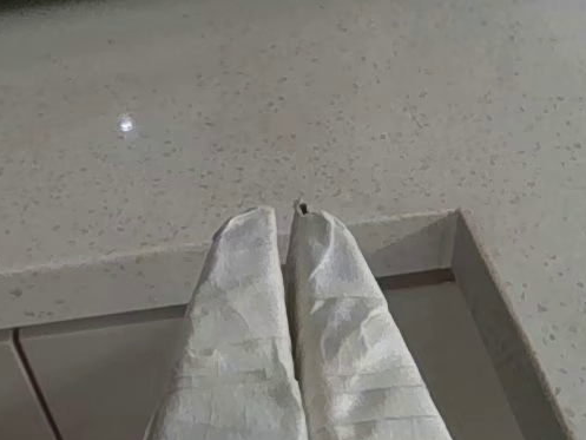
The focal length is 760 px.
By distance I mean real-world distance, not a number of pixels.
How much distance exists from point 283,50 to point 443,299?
0.603 ft

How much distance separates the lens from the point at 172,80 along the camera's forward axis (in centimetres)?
44.0

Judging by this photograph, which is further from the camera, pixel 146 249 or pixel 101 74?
pixel 101 74

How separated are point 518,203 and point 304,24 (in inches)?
7.58

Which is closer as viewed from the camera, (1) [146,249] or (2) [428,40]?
(1) [146,249]

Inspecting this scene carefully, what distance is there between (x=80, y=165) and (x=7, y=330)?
0.322ft

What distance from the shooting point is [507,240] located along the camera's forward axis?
339 millimetres

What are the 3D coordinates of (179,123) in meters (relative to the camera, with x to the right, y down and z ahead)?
(-0.062, -0.051, 0.409)

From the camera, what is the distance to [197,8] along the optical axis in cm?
50.0

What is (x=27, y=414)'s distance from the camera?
0.37 m

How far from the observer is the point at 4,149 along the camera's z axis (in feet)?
1.31

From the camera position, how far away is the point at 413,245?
354 mm

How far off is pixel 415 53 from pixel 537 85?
0.07 m

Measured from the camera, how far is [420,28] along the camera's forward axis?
0.47 meters

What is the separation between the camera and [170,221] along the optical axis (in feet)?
1.16

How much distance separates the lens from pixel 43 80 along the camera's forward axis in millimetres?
445

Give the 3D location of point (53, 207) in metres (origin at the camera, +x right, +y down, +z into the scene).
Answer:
(-0.118, -0.006, 0.364)

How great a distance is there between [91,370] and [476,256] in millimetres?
185

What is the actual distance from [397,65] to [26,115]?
0.21 m

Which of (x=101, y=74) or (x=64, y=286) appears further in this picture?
(x=101, y=74)

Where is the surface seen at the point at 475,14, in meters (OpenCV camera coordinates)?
(0.107, -0.121, 0.478)
